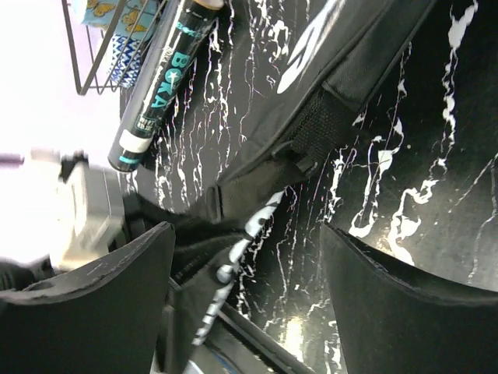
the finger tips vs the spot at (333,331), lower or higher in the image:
Higher
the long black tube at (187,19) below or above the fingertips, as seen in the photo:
Above
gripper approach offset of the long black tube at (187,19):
35 cm
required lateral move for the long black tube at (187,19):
Left
